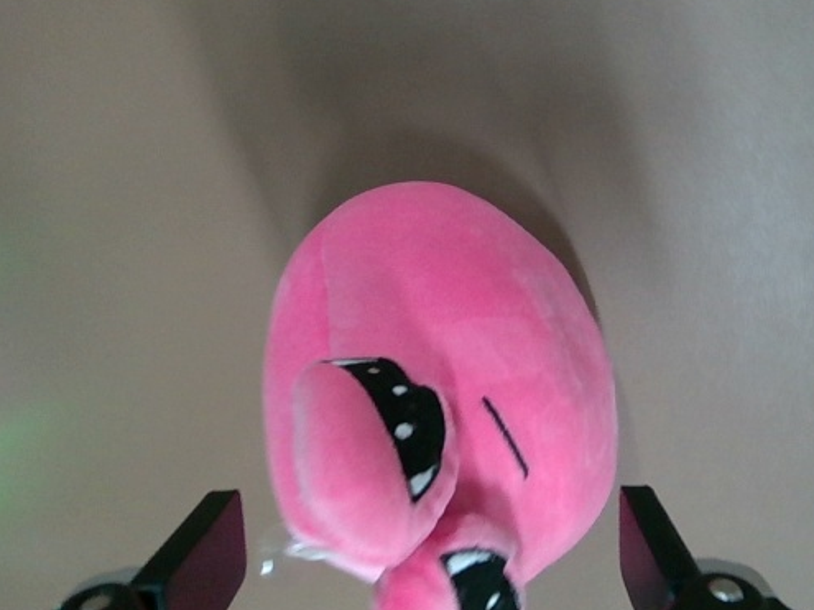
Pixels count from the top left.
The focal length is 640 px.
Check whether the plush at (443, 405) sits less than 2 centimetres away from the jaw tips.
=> No.
